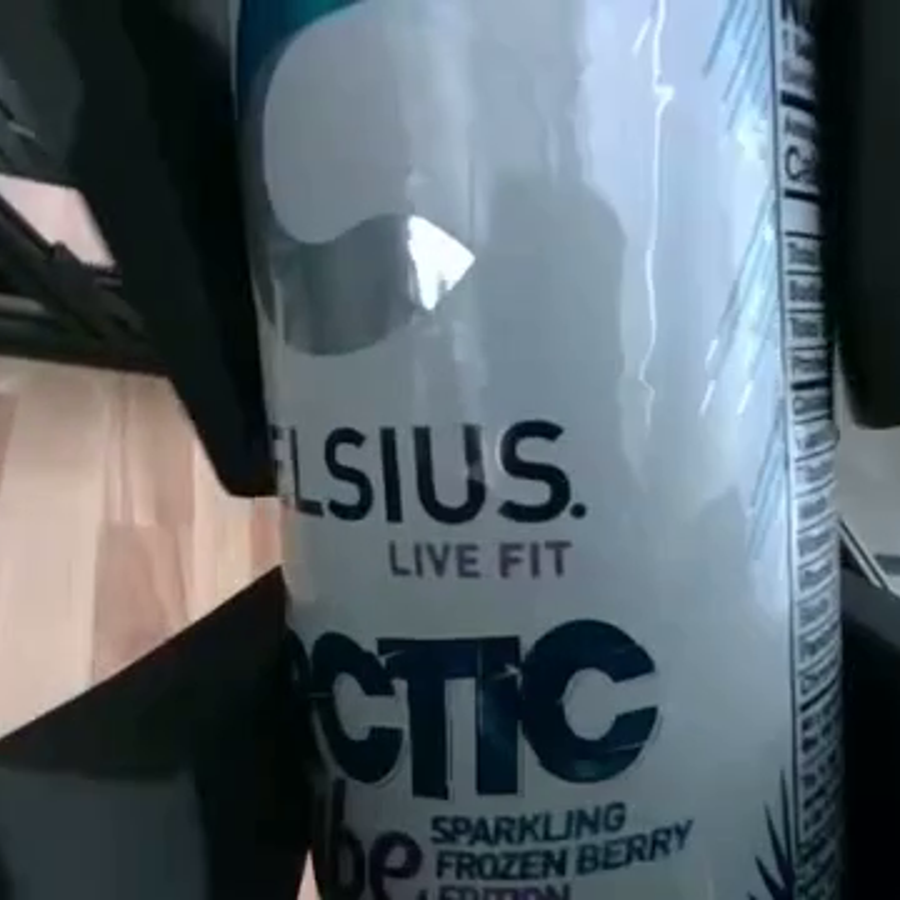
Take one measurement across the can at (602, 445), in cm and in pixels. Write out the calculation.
Actual span: about 5.0 cm
Edge pixels: (279, 464), (833, 432)
Apparent span = sqrt((833 - 279)^2 + (464 - 432)^2) = 555 px
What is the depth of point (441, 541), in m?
0.065
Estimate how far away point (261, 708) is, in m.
0.072
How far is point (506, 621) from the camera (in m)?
0.065
